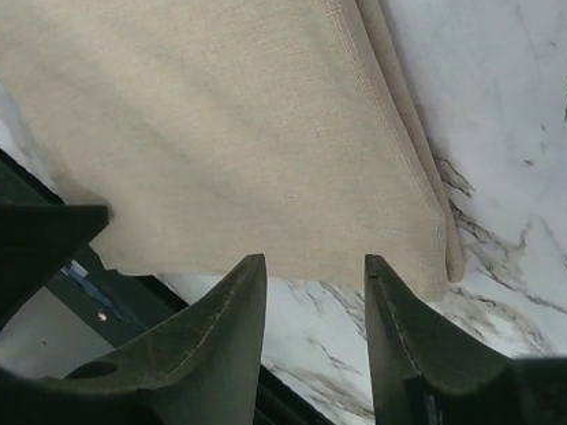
- what is distance of the spot at (263, 230) to the camera
(Unit: millimetres) Roughly is fine. Tell me briefly.
- Estimated at 264 mm.
- Looking at this photo, is the spot at (293, 293) farther from the camera than the spot at (40, 372)?
- no
- Estimate the real-world distance between the spot at (52, 21) and the spot at (263, 230). (Unit: millimetres) Roughly is fine. Tell me briefly.
- Roughly 147 mm in a straight line.
- is the spot at (320, 409) further away than 140 mm from cam
- yes
- Please determine how far apart the spot at (40, 372) and the spot at (320, 409) are. (Unit: millimetres) Roughly is fine. Tell me briefly.
- About 474 mm apart.
- distance camera the spot at (354, 264)
(Unit: millimetres) Roughly is fine. Answer in a sentence.
- The depth is 241 mm.
- I'd like the distance from the camera to the spot at (127, 312). (Unit: millimetres) Roughly is fine. Tell me briefly.
- Looks like 427 mm.
- Using depth, how far is the spot at (293, 293) from the spot at (127, 312) in millimetres? Roughly is fine. Tell me briefly.
- Looks like 192 mm.
